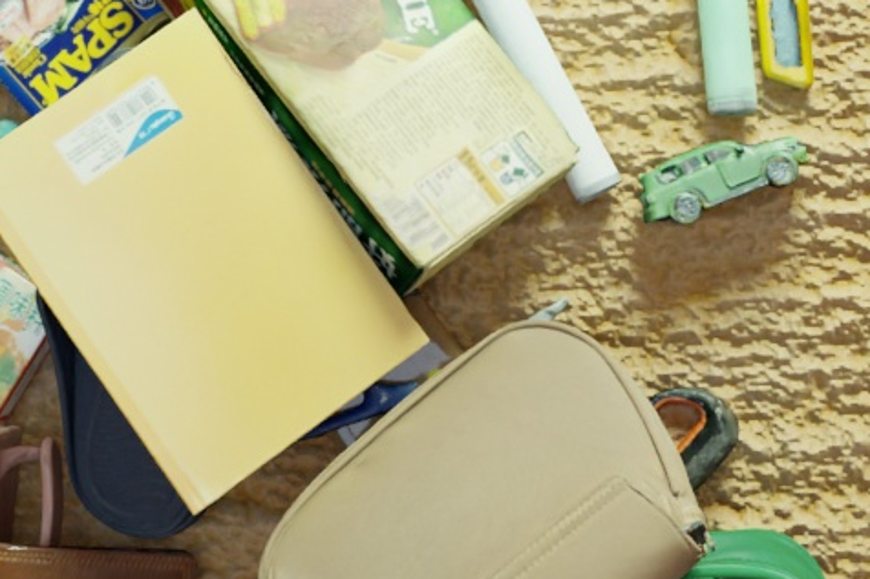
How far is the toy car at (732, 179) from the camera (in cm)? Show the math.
Opposite edges: (642, 211), (806, 147)
Actual span ≈ 9.1 cm
Span in the image = sqrt((806 - 642)^2 + (211 - 147)^2) = 176 px
Focal length ≈ 1680 px
Distance from the camera = focal length * actual span / span in the image = 1680 * 9.1 / 176 = 86.9 cm
